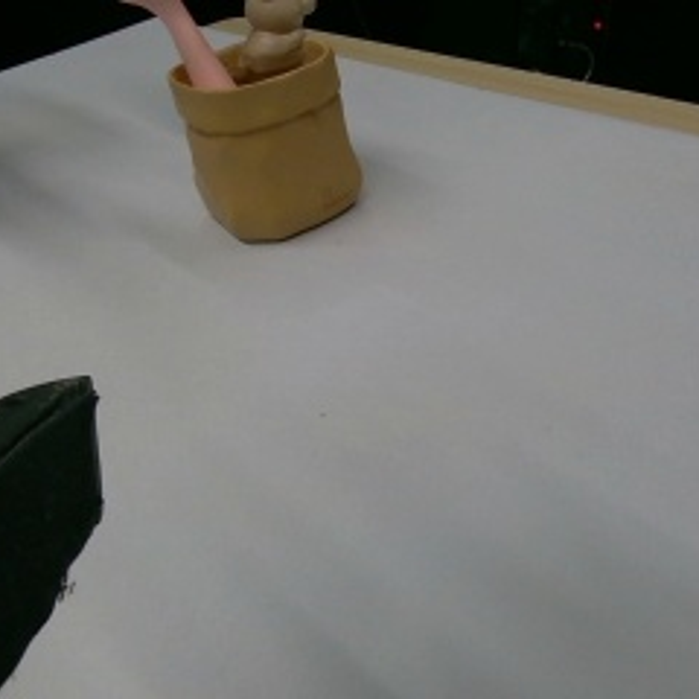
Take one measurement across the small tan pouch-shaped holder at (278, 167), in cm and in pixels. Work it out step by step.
Real span ≈ 7.4 cm
Edge pixels: (255, 81), (290, 238)
Span in the image = √((290 - 255)² + (238 - 81)²) = 161 px
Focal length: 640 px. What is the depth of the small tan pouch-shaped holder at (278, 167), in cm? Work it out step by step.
Depth = focal length · real span / span in the image = 640 · 7.4 / 161 = 29.4 cm
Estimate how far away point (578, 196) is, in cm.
31.9
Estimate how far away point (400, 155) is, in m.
0.371
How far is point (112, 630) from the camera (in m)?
0.177
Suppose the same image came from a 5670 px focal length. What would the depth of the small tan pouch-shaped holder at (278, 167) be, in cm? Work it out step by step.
Depth = focal length · real span / span in the image = 5670 · 7.4 / 161 = 260.6 cm
